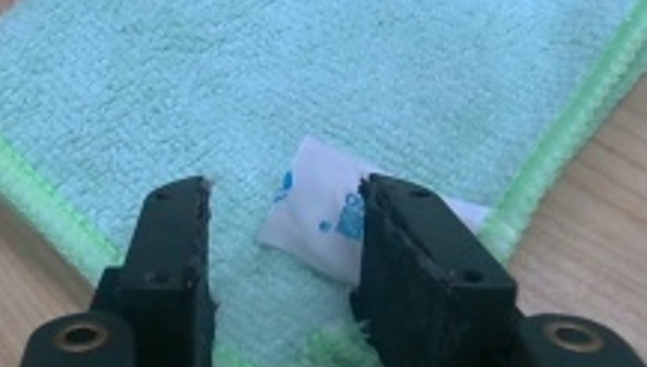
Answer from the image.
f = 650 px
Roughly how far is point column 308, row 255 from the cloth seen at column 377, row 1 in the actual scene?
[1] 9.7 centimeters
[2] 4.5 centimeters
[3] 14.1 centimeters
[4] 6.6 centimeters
[4] 6.6 centimeters
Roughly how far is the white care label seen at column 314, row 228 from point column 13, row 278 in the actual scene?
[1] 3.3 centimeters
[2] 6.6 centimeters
[2] 6.6 centimeters
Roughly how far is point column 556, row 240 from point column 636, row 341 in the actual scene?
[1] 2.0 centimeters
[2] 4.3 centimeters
[1] 2.0 centimeters
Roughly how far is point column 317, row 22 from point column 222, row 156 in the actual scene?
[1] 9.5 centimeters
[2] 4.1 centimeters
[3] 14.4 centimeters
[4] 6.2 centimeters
[2] 4.1 centimeters
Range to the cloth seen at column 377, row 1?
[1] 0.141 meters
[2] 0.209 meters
[1] 0.141 meters
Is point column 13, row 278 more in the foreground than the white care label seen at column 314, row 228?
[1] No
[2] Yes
[1] No
